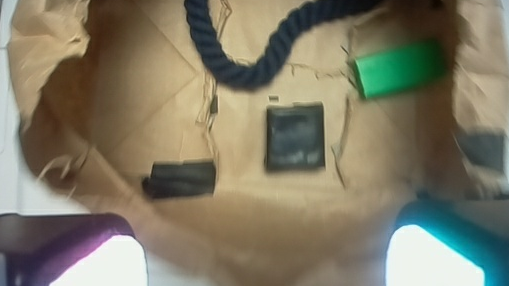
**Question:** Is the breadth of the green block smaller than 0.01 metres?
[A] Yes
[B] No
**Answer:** [B] No

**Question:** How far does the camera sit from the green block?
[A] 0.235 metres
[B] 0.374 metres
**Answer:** [A] 0.235 metres

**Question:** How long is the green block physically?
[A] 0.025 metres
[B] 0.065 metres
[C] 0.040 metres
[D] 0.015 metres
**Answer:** [B] 0.065 metres

